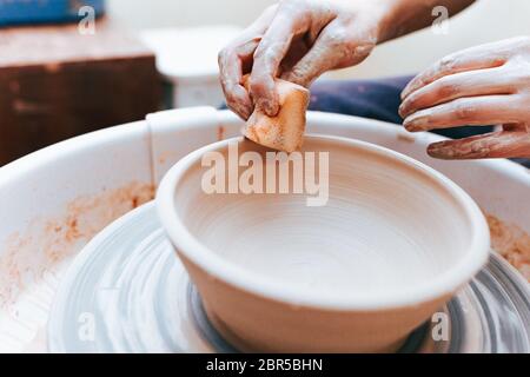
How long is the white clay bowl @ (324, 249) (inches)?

9.2

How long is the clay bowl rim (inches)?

8.1

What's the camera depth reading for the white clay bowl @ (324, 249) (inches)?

27.4

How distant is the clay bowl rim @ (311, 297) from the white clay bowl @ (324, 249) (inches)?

6.2

